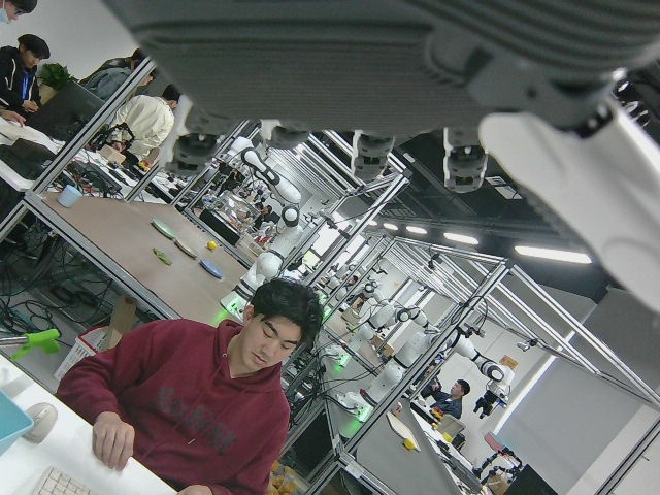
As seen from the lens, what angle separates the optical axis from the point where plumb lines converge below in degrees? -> 90
